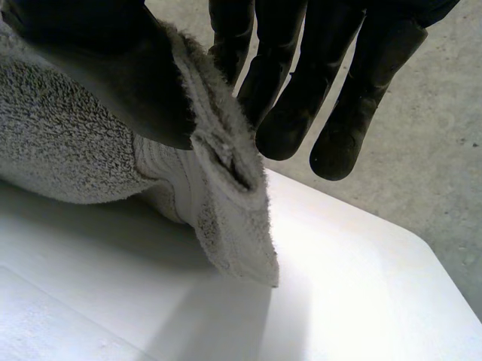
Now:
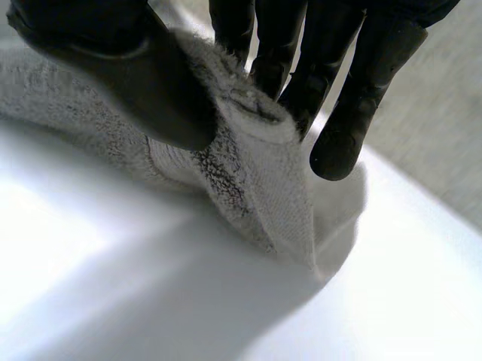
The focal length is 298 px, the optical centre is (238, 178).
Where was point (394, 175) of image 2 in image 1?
[273, 177]
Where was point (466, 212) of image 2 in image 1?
[333, 190]
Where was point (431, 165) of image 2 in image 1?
[298, 163]
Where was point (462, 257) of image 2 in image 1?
[328, 222]
